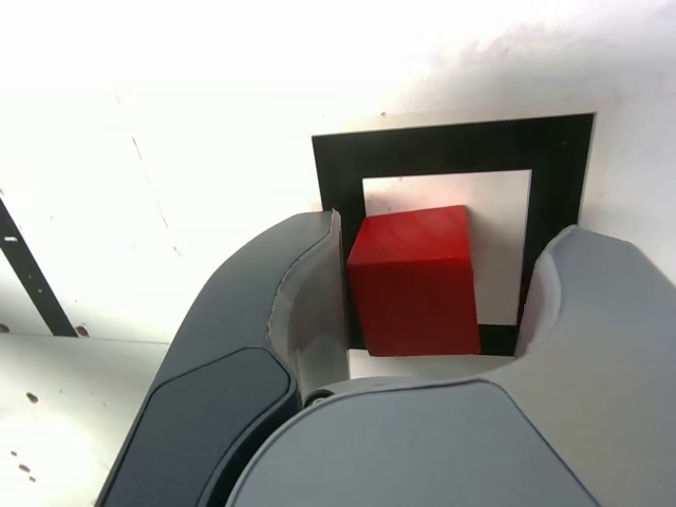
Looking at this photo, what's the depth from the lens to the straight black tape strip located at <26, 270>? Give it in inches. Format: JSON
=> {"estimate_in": 9.2}
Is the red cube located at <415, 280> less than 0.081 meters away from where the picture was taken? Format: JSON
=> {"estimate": false}
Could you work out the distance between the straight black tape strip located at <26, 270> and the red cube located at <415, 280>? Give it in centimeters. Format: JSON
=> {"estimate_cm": 22.6}
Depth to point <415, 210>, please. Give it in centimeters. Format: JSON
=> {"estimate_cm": 16.4}
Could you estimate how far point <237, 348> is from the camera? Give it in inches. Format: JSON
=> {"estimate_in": 3.0}
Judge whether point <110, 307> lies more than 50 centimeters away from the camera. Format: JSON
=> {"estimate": false}
